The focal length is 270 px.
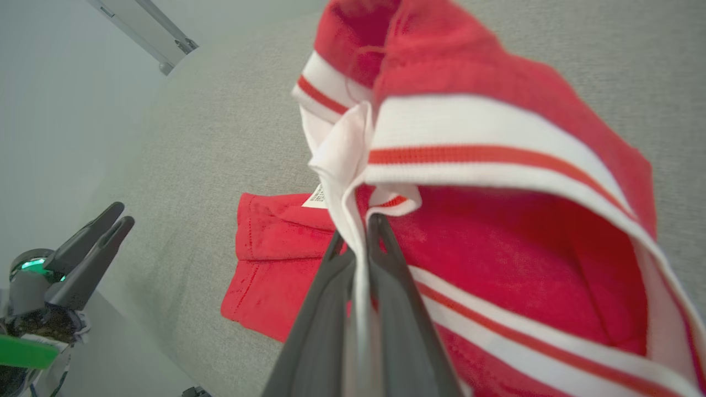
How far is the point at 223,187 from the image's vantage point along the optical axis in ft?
0.987

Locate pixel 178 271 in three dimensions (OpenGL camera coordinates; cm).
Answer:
(-18.4, -7.7, -28.2)

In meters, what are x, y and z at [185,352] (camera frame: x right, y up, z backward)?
(-0.156, -0.143, -0.245)

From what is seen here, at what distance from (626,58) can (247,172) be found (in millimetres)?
333

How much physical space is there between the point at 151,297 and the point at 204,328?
9.7cm

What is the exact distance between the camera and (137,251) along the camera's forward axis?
32.5cm

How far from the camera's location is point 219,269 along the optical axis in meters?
0.259

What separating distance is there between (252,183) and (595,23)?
1.069 feet

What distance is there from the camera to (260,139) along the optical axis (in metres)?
0.308

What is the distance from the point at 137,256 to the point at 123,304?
0.056m

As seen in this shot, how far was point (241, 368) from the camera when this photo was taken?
8.08 inches

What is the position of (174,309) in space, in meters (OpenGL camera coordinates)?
(-0.181, -0.112, -0.268)

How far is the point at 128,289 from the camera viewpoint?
0.308 meters

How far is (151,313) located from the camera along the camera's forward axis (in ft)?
0.917

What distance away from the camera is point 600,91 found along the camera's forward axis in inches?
6.83

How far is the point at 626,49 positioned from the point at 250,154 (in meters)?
0.337

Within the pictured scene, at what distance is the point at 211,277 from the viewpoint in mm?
260
